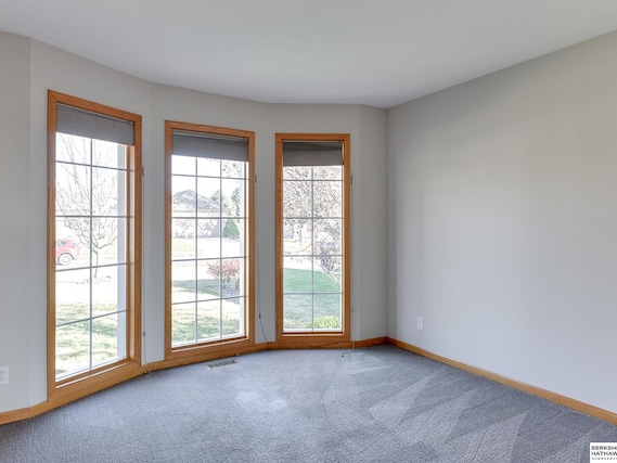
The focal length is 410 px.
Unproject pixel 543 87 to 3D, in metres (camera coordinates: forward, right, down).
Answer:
(2.95, 1.75, -1.07)

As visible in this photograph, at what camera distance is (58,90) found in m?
2.94

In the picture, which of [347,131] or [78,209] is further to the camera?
[347,131]

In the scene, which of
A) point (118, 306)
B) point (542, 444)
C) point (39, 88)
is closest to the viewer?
point (542, 444)

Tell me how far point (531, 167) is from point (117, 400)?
3552 mm

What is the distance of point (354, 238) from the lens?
423cm

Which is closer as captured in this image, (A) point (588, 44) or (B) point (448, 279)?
(A) point (588, 44)

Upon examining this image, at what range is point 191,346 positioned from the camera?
12.6 ft

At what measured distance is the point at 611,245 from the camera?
2574mm

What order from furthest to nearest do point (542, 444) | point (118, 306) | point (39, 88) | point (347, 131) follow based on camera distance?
1. point (347, 131)
2. point (118, 306)
3. point (39, 88)
4. point (542, 444)

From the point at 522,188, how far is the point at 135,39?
3.00m

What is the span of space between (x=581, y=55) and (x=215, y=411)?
11.5 feet

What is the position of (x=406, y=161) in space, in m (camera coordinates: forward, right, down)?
(4.17, 1.01, -0.73)

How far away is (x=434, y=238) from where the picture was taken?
3.86m

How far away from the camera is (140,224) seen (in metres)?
3.52

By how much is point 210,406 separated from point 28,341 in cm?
129

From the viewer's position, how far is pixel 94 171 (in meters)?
3.28

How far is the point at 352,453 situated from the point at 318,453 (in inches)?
7.7

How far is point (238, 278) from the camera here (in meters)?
4.11

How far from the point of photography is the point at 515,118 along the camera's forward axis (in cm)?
315

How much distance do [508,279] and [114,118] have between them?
11.2 feet

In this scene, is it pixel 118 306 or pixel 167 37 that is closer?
pixel 167 37

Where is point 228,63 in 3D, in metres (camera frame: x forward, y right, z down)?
(3.12, -0.61, -1.28)
